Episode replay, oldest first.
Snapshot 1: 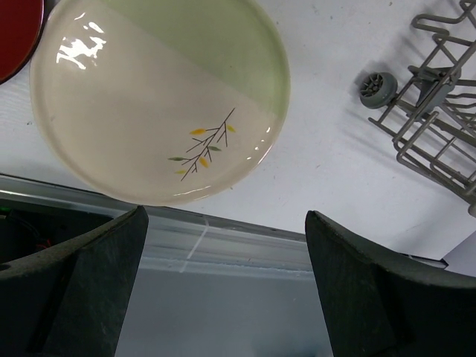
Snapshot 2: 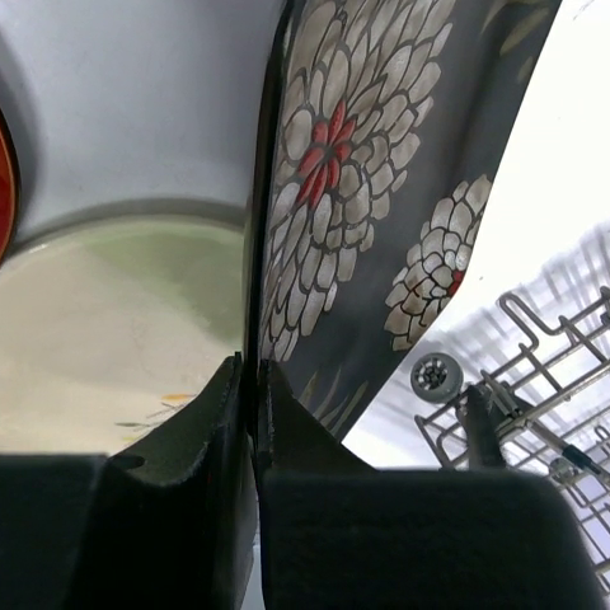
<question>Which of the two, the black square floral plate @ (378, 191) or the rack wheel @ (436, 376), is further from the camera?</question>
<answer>rack wheel</answer>
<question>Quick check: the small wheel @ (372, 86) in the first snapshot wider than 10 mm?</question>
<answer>Yep.</answer>
